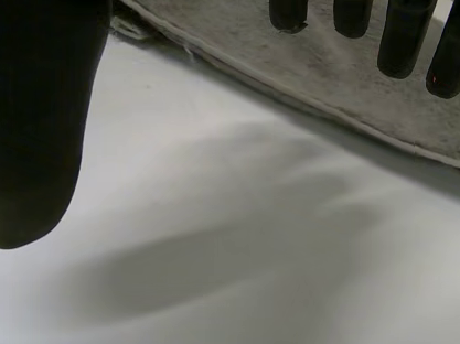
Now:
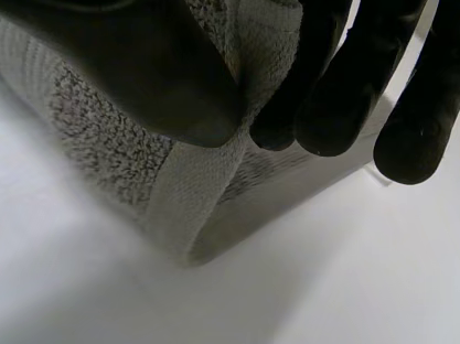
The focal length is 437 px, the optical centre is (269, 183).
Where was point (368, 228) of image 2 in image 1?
out of view
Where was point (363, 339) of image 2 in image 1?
out of view
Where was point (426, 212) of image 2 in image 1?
out of view
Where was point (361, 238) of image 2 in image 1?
out of view
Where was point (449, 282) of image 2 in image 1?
out of view
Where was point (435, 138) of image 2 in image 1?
on the gripper
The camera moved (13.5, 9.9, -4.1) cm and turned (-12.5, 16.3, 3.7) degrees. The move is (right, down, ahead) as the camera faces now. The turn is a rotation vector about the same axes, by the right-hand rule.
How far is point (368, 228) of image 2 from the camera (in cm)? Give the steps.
Same point in image 1: out of view, so can't triangulate
Depth: about 28.3 cm
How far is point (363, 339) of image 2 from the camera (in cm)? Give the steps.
Same point in image 1: out of view, so can't triangulate
Depth: about 22.7 cm
